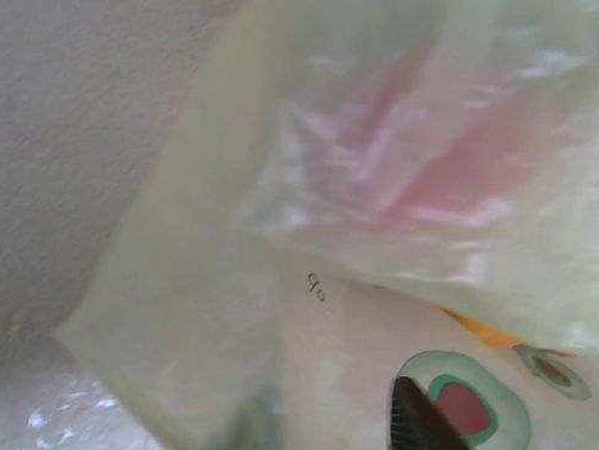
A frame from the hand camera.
**Question:** Say the depth of the surface at (460, 62). Answer in cm. Tell me briefly.
**Answer:** Its depth is about 21.4 cm.

**Question:** Relative to the camera, is the surface at (464, 108) nearer than the surface at (122, 220)?
**Answer:** nope

**Question:** Which one is closer to the lens, the surface at (186, 128) or the surface at (97, 167), in this image? Tell me briefly.
**Answer:** The surface at (97, 167), it seems.

**Question:** Work out how far the surface at (280, 294) is from the camera's viewpoint. Answer in cm. Tell me briefly.
**Answer:** Looks like 15.9 cm.

**Question:** From the camera's point of view, is the surface at (231, 143) more than 30 cm away?
**Answer:** nope

